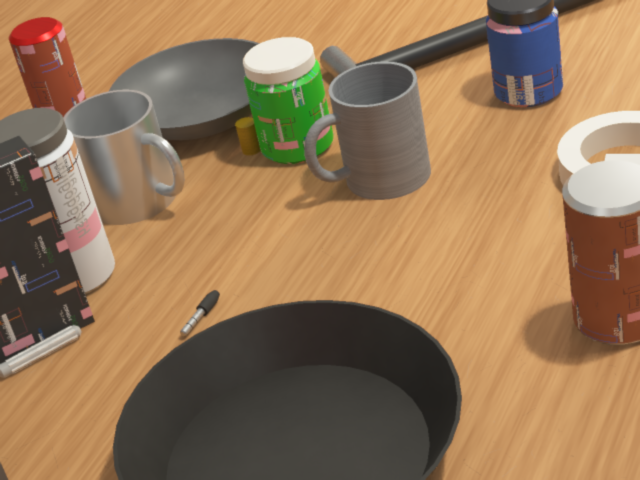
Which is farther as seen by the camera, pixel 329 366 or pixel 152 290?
pixel 152 290

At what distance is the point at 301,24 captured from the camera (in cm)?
147.1

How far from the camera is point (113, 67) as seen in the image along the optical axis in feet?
4.816

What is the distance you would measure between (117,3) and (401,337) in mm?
809

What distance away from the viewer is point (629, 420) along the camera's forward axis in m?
0.892

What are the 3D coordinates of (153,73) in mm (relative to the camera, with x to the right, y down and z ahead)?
(-175, -175, 1381)

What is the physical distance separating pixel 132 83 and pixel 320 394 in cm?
52.4

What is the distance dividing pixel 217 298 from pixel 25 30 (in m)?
0.368

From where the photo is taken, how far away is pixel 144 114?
1216mm

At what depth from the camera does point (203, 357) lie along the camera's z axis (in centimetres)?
97.8

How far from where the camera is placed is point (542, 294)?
1016 mm

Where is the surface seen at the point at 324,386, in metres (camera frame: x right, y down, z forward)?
(0.003, 0.108, 0.969)

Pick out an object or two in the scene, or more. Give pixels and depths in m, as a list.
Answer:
- jar (286,98): 1.188 m
- mug (375,132): 1.120 m

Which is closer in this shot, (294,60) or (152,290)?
(152,290)

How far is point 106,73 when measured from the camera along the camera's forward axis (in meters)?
1.459

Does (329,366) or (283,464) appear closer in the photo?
(283,464)

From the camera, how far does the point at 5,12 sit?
1.647 metres

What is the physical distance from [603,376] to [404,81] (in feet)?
1.157
